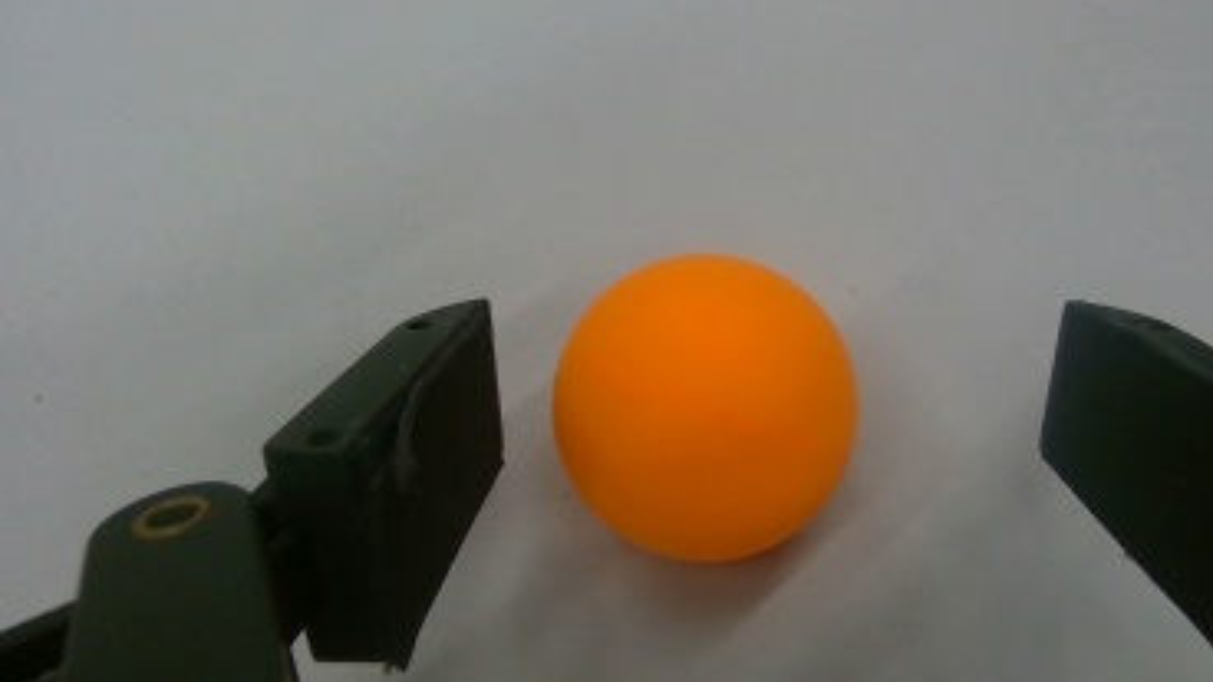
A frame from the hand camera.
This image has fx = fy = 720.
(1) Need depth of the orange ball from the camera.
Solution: 8.3 cm
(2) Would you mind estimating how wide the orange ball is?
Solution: 3.8 cm
